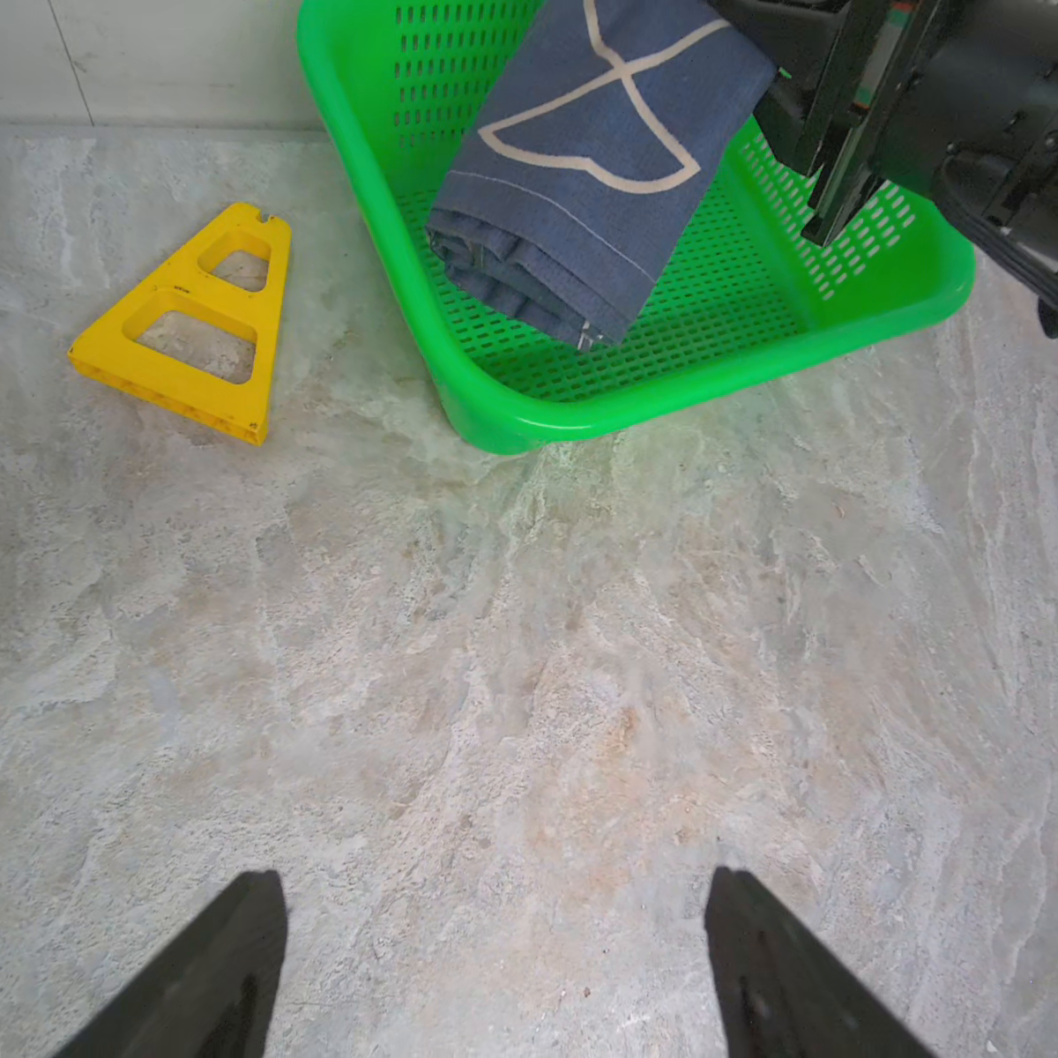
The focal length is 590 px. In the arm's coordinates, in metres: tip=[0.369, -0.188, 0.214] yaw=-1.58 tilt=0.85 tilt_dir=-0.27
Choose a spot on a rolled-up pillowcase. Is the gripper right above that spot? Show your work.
Rolled-up pillowcase: pixel (592, 156)
Where the gripper would land: (388, 809)
Gap right in the image ≈ 0.049 m
Gap up in the image ≈ 0.224 m
Image right, in the arm's axes = (cos(yaw), sin(yaw)) = (cos(-1.58), sin(-1.58)) = (-0.009, -1.000)
Image up, in the arm's axes = (-sin(yaw), cos(yaw)) = (1.000, -0.009)
Move = gap right × image right + gap up × image up = 0.049 × (-0.009, -1.000) + 0.224 × (1.000, -0.009) = (0.224, -0.051) m
Goal = tip + move = (0.369, -0.188) + (0.224, -0.051) = (0.593, -0.239) m
Length of the move = √(0.224² + (-0.051)²) = 0.230 m
Lined up (within 0.02 m)? 0.230 ≥ 0.02, so no
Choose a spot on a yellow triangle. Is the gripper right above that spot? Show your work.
Yellow triangle: pixel (193, 329)
Where the gripper would land: (388, 809)
Gap right in the image ≈ -0.116 m
Gap up in the image ≈ 0.220 m
Image right, in the arm's axes = (cos(yaw), sin(yaw)) = (cos(-1.58), sin(-1.58)) = (-0.009, -1.000)
Image up, in the arm's axes = (-sin(yaw), cos(yaw)) = (1.000, -0.009)
Move = gap right × image right + gap up × image up = -0.116 × (-0.009, -1.000) + 0.220 × (1.000, -0.009) = (0.221, 0.114) m
Goal = tip + move = (0.369, -0.188) + (0.221, 0.114) = (0.590, -0.074) m
Length of the move = √(0.221² + 0.114²) = 0.249 m
Lined up (within 0.02 m)? 0.249 ≥ 0.02, so no
